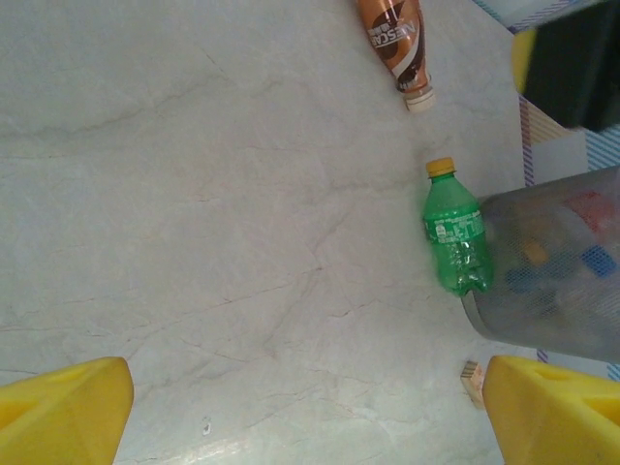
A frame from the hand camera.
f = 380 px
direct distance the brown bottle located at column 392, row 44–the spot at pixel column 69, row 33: 0.302m.
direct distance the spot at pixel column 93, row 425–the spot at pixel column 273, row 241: 0.250m.
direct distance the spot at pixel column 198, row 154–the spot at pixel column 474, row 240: 0.308m.
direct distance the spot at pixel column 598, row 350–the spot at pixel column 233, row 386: 0.379m.
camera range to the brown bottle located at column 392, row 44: 0.403m.
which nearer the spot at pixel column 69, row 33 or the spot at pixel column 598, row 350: The spot at pixel column 69, row 33.
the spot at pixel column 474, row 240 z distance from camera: 0.422m.
